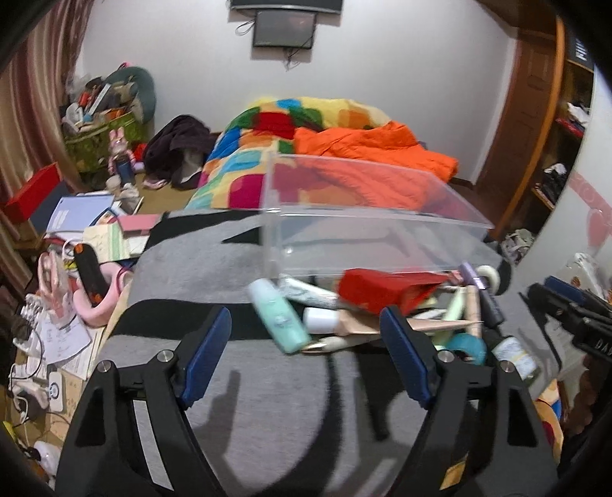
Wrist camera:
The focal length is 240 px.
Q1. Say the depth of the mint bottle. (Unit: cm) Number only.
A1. 17.6

